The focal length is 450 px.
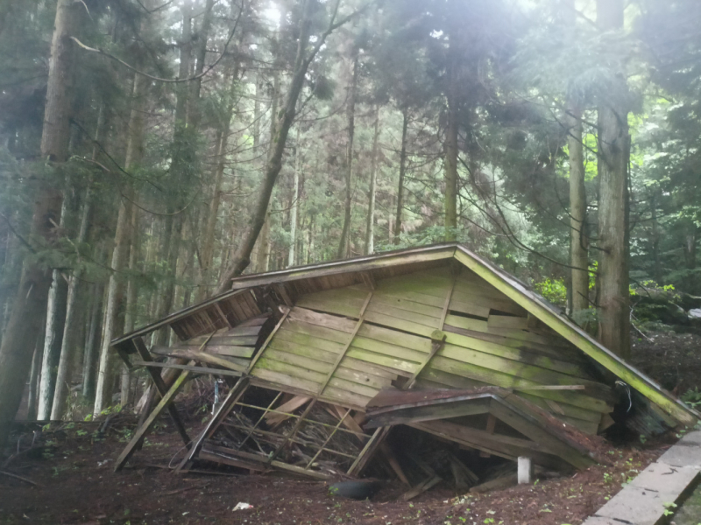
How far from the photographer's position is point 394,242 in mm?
18578

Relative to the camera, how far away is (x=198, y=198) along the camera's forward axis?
1428cm

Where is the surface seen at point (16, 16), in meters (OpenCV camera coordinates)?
(-7.11, -5.25, 9.65)

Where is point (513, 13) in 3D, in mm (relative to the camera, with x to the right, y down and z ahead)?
(4136, -6309, 11477)

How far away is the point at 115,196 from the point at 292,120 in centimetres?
444

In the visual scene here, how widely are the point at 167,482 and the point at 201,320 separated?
114 inches

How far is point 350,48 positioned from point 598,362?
1509cm

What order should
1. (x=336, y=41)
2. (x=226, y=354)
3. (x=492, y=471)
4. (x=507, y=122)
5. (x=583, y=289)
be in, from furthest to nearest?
(x=336, y=41) → (x=507, y=122) → (x=583, y=289) → (x=226, y=354) → (x=492, y=471)

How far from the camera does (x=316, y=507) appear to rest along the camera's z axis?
604cm

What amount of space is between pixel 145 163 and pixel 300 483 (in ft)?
32.5

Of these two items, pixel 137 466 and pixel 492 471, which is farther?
pixel 137 466

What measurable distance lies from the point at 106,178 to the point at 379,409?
670 centimetres

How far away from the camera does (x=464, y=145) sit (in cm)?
1455

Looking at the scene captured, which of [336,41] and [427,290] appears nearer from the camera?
[427,290]

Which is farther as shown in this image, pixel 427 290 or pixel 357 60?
pixel 357 60

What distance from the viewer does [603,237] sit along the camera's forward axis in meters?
7.65

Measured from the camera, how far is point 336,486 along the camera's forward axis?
6672 mm

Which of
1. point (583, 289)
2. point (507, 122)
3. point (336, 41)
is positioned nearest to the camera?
point (583, 289)

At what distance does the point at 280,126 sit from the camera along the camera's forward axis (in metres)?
11.0

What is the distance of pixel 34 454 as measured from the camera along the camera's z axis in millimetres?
8867

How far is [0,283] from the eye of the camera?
340 inches

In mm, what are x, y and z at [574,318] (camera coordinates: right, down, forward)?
(4405, 1095, 8922)

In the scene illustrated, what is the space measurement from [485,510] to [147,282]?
7.73 m
